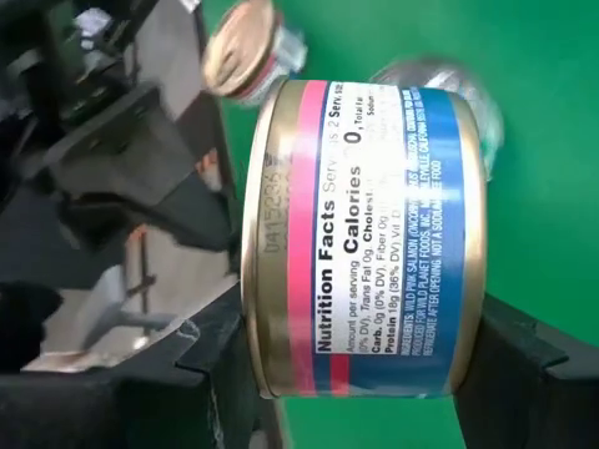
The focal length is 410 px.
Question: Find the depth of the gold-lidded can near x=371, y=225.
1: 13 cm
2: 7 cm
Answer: 2

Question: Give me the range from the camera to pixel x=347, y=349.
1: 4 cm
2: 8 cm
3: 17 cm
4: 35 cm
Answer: 2

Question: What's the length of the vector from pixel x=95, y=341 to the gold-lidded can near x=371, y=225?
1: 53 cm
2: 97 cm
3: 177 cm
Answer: 2

